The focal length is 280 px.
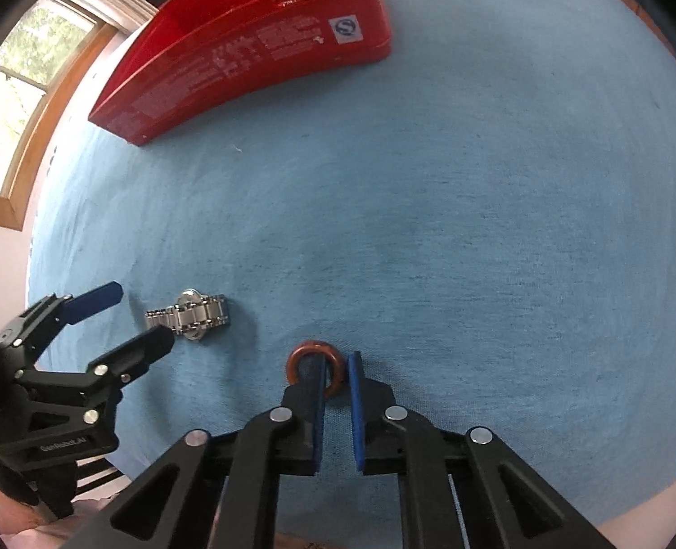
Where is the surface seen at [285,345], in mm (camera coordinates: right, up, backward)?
(-26, -34, -129)

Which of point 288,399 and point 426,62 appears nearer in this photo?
point 288,399

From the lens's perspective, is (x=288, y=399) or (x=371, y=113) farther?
(x=371, y=113)

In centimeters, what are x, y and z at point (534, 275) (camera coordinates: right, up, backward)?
(8.7, 0.1, -10.0)

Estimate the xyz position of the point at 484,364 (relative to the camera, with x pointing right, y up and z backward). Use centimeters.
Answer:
(6.3, -3.8, -10.3)

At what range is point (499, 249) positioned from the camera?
0.106 meters

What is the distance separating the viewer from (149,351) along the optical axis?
0.115m

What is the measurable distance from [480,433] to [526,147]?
5.14 inches

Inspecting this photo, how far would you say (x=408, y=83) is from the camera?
12.7 cm

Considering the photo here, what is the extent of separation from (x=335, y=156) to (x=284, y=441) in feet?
0.417

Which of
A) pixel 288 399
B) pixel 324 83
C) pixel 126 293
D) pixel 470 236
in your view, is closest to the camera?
pixel 288 399

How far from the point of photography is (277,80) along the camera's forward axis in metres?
0.149

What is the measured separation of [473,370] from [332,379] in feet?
0.205

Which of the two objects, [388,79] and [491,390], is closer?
[491,390]

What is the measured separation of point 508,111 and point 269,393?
19.8 cm

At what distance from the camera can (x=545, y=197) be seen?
0.332ft

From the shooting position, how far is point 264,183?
14.4 cm

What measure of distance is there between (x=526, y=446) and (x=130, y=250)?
290 millimetres

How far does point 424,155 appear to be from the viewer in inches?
4.74

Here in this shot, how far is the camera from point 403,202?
0.121 metres

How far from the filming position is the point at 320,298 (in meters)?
0.127

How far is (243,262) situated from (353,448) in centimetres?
11.0

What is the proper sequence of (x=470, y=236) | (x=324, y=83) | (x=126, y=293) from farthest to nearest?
(x=126, y=293), (x=324, y=83), (x=470, y=236)
